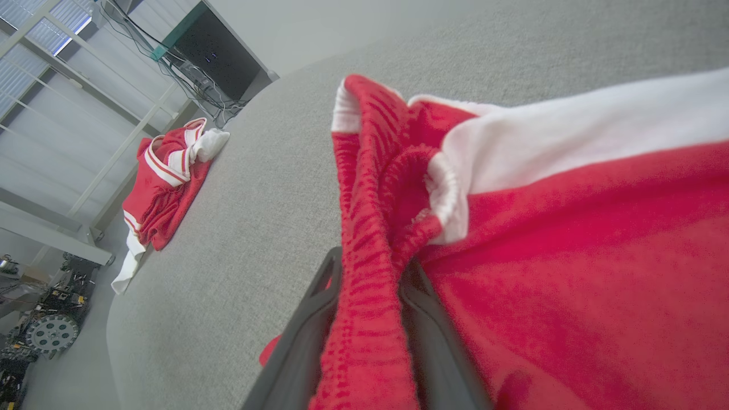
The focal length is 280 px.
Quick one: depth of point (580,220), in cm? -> ~9.1 centimetres.
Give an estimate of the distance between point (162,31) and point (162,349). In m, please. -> ~2.855 metres.
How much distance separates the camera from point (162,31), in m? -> ~2.101 metres.
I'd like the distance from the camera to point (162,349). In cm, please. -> ~22.8 centimetres.
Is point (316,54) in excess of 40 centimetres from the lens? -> Yes.
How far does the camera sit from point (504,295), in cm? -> ~9.3 centimetres.
